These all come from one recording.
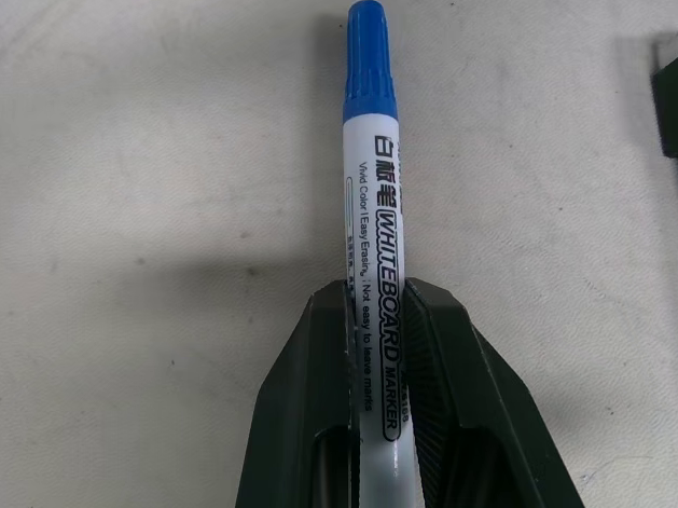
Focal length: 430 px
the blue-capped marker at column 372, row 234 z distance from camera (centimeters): 9.3
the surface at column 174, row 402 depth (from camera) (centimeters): 9.8
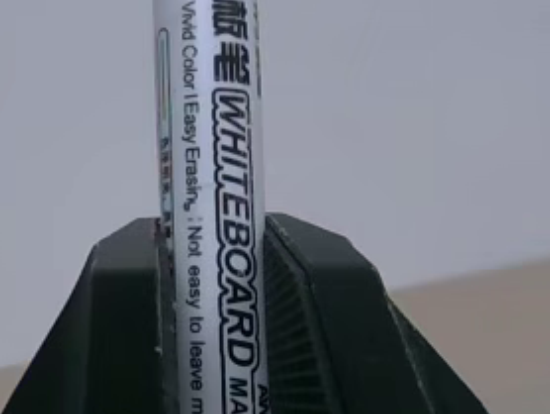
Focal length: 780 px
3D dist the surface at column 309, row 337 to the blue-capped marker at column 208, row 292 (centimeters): 2.1
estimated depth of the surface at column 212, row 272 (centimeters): 9.1
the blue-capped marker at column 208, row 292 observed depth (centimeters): 9.1
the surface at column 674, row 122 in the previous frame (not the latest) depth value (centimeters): 11.2
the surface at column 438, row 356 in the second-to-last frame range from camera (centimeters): 6.8
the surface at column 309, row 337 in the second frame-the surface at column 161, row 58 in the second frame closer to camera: surface at column 309, row 337 in the second frame
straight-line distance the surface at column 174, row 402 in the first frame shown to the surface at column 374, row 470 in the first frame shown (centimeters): 4.8
